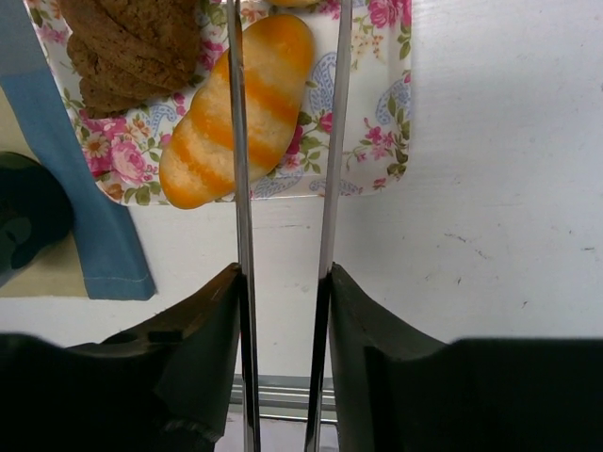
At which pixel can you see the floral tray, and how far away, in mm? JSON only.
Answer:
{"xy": [378, 113], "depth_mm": 218}

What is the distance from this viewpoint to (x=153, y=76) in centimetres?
18.8

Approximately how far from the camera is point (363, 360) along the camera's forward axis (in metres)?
0.060

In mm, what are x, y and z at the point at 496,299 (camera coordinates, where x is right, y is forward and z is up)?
(142, 268, -50)

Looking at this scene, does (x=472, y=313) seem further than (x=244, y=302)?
Yes

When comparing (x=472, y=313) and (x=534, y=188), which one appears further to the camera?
(x=472, y=313)

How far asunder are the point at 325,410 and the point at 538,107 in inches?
11.78

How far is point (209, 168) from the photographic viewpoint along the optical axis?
210 millimetres

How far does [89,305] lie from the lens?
0.338 m

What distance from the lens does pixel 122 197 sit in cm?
26.3

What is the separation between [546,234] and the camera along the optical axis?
23.9cm

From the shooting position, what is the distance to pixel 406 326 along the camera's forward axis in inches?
3.40

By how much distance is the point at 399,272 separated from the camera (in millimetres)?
270

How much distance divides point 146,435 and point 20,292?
36.6 centimetres

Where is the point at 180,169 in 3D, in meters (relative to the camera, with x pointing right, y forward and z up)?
(-0.071, 0.216, 0.036)

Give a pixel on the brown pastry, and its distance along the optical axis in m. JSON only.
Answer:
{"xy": [122, 46], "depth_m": 0.176}

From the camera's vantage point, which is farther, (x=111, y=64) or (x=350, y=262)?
(x=350, y=262)

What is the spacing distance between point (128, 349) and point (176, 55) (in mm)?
173

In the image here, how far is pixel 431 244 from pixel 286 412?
22.9 centimetres
